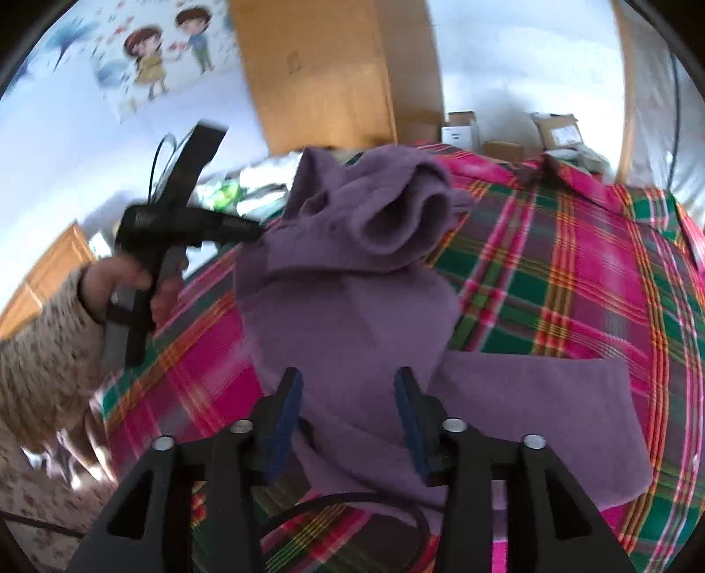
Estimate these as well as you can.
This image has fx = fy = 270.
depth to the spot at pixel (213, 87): 89.2 centimetres
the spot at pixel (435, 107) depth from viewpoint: 102.8 centimetres
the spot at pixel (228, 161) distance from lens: 118.4 centimetres
